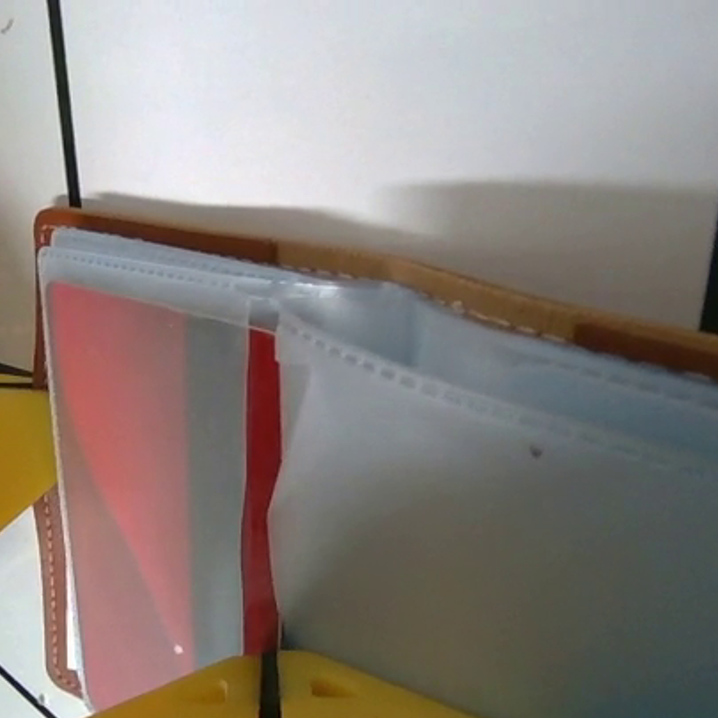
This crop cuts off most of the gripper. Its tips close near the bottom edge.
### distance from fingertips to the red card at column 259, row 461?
About 0.031 metres from the red card at column 259, row 461.

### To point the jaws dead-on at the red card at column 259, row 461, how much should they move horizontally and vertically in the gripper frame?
It's 0.001 metres to the left and 0.030 metres up.

